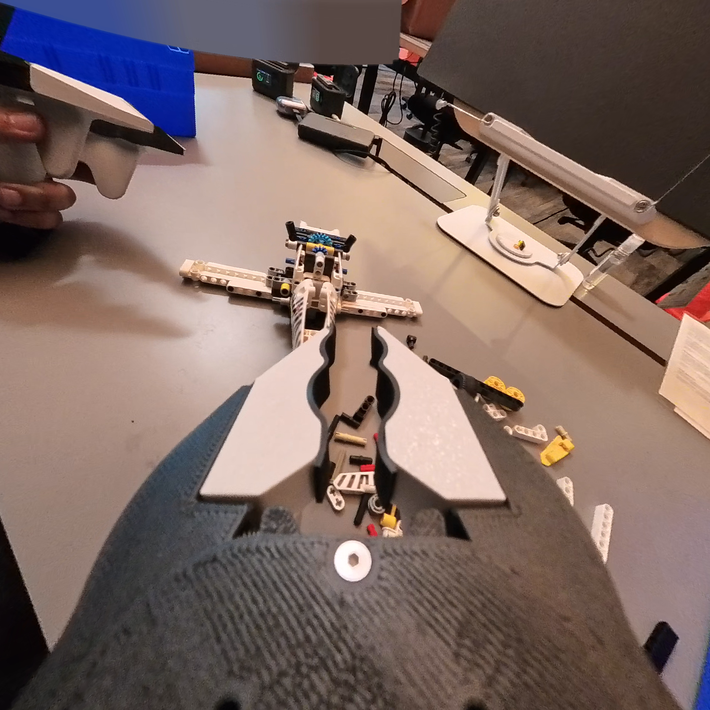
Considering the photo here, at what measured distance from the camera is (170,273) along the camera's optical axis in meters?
0.271

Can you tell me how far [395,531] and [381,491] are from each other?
0.427ft

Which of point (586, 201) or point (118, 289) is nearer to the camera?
point (118, 289)

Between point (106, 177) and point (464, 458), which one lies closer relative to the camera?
point (464, 458)

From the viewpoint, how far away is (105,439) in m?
0.180

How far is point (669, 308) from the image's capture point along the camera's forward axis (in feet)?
5.152

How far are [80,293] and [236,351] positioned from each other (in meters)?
0.129

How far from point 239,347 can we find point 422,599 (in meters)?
0.228

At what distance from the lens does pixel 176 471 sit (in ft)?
0.224

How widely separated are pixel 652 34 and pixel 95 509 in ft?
1.902

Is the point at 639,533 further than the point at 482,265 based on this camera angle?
No

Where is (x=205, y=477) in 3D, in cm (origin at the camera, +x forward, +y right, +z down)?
(6.7, -3.4, 2.8)

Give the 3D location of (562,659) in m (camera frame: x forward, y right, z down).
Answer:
(0.040, 0.028, 0.041)

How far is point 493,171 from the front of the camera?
10.006 ft

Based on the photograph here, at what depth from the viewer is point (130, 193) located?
322 mm

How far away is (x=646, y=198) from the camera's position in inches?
11.37

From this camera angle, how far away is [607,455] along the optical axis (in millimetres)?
277

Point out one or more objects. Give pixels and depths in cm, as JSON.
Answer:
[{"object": "black beam carrying yellow wheels", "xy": [503, 388], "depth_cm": 27.3}]
